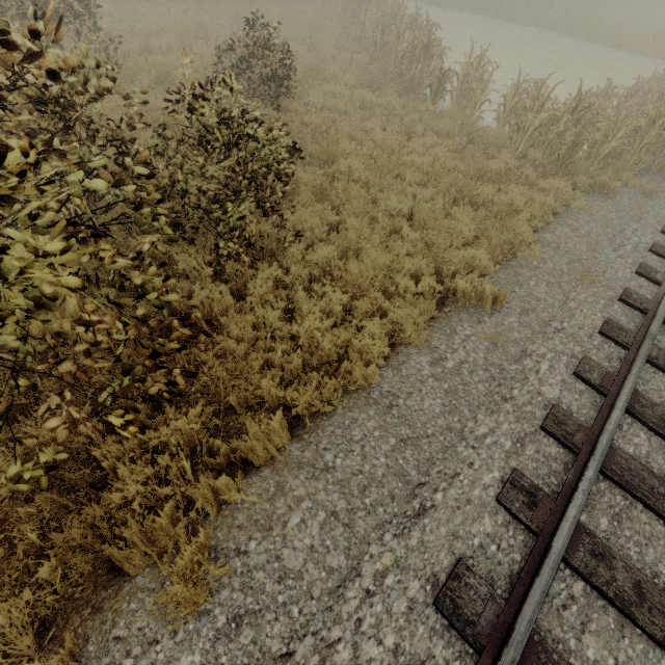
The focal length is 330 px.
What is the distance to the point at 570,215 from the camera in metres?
7.18

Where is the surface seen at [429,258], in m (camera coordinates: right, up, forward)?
(1.69, 1.29, 5.77)

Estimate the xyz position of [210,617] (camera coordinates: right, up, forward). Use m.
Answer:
(-0.89, -2.08, 2.42)

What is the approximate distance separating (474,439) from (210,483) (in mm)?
2659

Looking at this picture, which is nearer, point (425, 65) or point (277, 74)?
point (277, 74)

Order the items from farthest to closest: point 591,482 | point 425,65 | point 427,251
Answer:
point 425,65, point 427,251, point 591,482

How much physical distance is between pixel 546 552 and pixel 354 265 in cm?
370

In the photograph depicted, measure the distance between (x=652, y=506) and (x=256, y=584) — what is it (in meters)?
3.64

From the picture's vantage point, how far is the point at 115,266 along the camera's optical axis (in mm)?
2557

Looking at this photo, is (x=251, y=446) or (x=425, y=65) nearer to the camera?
(x=251, y=446)

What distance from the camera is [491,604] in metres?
2.49

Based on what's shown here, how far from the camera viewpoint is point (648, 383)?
4145mm

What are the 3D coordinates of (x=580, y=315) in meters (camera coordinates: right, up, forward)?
(3.61, 0.25, 4.84)

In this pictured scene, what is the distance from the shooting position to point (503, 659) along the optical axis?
218cm

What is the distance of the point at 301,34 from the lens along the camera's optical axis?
14.6 metres

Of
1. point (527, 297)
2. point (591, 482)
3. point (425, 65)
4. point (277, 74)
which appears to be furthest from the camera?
point (425, 65)

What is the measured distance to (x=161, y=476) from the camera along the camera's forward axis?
3266 mm

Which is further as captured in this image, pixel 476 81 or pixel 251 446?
pixel 476 81

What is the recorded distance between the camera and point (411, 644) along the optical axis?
92.5 inches

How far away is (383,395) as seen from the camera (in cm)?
381

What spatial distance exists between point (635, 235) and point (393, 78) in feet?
33.3

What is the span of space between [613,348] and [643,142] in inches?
308

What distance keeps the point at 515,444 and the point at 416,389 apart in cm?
113
